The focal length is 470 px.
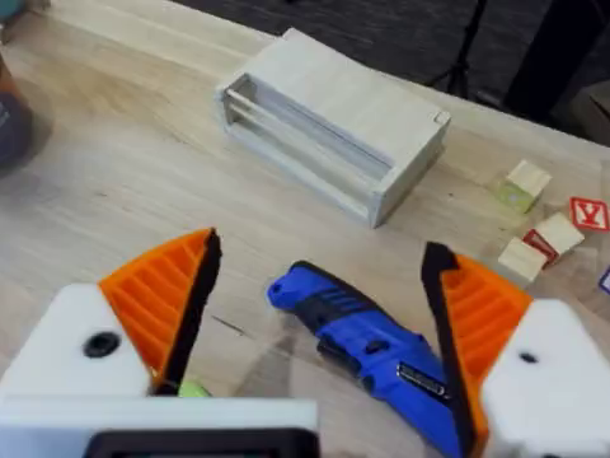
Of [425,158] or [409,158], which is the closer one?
[409,158]

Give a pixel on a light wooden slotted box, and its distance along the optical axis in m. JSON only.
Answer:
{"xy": [331, 121], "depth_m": 0.398}

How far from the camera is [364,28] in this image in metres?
1.871

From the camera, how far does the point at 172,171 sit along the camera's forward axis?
439 mm

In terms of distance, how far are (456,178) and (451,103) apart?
3.80 inches

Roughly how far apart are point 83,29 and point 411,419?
21.02 inches

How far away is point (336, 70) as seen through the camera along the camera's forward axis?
1.411ft

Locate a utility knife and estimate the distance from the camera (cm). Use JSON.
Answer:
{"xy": [362, 344], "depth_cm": 32.0}

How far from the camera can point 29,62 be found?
1.671 ft

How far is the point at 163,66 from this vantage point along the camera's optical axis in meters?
0.507

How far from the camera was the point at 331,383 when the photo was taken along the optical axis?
34.5 centimetres

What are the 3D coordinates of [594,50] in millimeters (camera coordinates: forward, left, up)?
(1813, -1144, 708)

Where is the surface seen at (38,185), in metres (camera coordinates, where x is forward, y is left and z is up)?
(0.430, 0.245, 0.040)

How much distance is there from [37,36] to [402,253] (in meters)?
0.477

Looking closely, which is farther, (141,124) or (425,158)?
(141,124)

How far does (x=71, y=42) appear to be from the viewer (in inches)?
20.67

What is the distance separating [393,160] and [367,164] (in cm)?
2.7

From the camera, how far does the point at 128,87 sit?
0.492m

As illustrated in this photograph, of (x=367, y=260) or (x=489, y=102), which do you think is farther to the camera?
(x=489, y=102)
